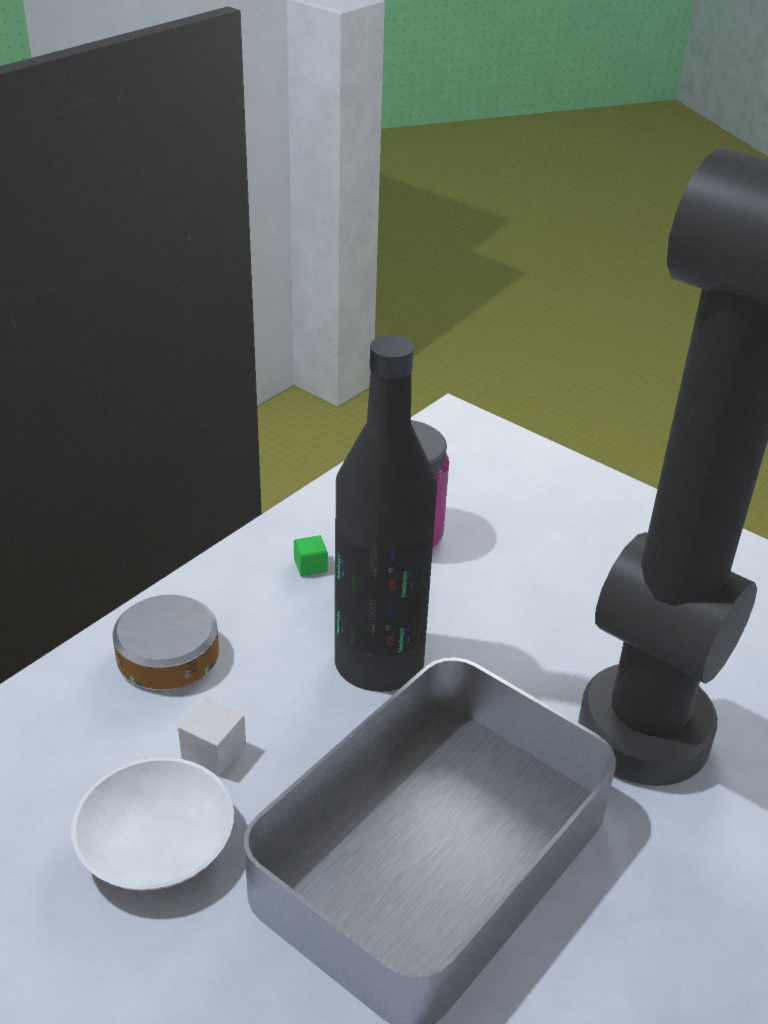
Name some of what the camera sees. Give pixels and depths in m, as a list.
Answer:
- can (166, 642): 0.945 m
- bowl (152, 823): 0.843 m

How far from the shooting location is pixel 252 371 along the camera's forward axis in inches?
60.91

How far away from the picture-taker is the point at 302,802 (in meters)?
0.823

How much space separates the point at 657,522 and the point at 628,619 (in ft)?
0.261

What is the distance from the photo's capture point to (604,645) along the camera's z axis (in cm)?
100.8

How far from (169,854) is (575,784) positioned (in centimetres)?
30.4

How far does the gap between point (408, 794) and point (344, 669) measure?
130 millimetres

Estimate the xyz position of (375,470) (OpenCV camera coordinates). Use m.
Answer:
(-0.006, -0.030, 0.836)

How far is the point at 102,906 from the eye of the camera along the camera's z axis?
79.3 cm

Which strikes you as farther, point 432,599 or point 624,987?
point 432,599

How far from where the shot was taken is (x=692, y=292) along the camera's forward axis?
3279 millimetres

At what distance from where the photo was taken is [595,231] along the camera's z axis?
3579mm

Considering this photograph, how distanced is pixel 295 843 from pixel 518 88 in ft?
12.958

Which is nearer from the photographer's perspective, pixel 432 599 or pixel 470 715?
pixel 470 715

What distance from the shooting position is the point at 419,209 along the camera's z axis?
366.8cm

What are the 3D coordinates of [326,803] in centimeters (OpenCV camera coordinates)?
(-4.2, 21.3, 85.4)

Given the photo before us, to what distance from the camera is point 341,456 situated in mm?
2600

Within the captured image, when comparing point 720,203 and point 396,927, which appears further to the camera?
point 396,927
